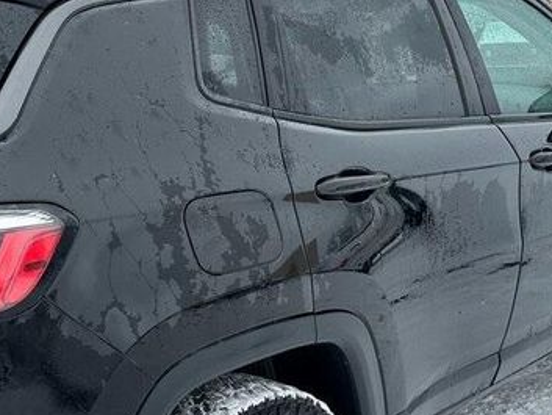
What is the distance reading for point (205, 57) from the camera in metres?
2.08

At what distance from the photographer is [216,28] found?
2.14 m

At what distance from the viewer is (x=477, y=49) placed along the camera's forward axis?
3019mm

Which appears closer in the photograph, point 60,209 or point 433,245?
point 60,209

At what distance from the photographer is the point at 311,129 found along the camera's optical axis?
2255mm

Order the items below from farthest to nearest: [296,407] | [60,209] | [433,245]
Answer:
[433,245], [296,407], [60,209]

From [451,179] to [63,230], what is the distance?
1.31m

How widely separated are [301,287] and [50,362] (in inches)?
26.5

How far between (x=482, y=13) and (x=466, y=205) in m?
0.77

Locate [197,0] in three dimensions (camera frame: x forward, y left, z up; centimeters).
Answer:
(212, 18, 47)

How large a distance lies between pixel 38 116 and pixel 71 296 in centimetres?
35

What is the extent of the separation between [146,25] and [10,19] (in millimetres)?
300

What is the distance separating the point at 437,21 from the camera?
289 cm

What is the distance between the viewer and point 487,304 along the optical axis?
285 centimetres

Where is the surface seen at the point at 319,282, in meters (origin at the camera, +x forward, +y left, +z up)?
(2.16, -0.10, -0.18)

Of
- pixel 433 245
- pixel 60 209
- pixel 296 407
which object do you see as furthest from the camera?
pixel 433 245

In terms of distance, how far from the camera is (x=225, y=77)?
2.11m

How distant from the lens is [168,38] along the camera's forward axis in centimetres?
201

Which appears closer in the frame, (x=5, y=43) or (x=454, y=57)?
(x=5, y=43)

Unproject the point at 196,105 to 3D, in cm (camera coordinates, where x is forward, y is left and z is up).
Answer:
(200, 17, 22)

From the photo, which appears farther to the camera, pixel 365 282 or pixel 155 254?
pixel 365 282

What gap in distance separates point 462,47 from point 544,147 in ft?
1.49

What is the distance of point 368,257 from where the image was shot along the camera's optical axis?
233 cm
